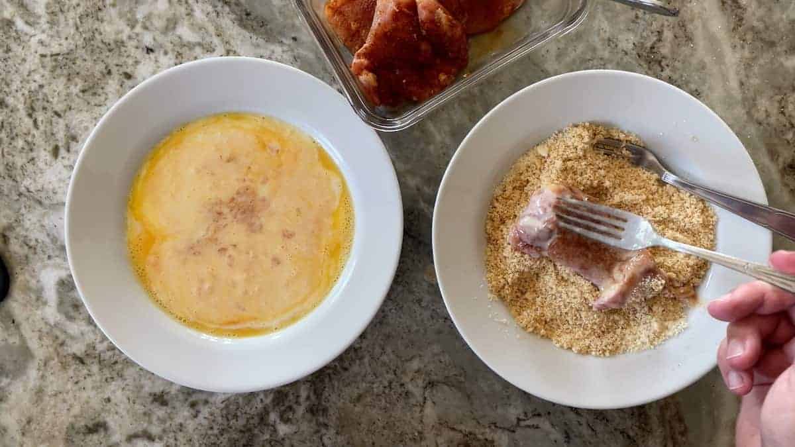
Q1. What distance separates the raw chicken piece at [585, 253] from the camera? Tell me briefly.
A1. I'd estimate 53.3 cm.

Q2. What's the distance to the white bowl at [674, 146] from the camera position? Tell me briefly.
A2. Maybe 54.0 cm.

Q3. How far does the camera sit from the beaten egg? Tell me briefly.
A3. The beaten egg sits about 57.2 cm away.

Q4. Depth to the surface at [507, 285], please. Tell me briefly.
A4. Roughly 54.7 cm from the viewpoint.

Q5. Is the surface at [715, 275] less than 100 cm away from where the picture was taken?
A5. Yes

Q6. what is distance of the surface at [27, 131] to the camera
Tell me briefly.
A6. Estimated at 59.0 cm.

